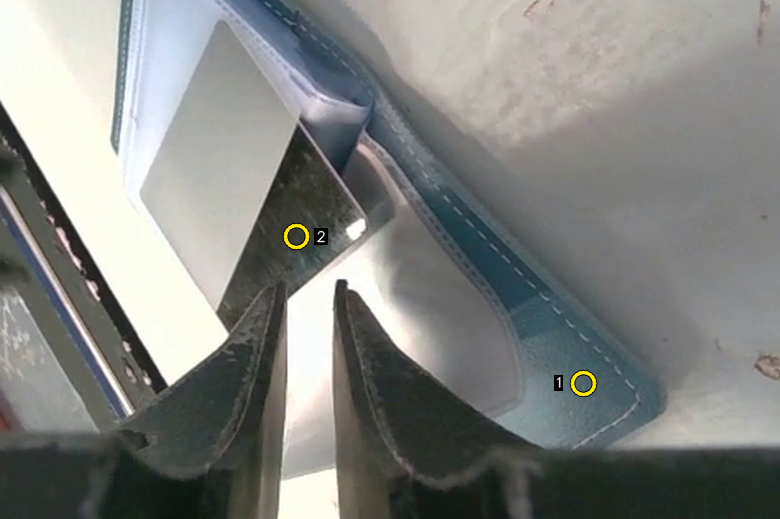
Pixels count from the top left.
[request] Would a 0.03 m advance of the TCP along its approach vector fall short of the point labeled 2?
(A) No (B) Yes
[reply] A
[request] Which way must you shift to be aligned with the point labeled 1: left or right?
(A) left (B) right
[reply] B
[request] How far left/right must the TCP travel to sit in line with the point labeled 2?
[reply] 0.003 m to the left
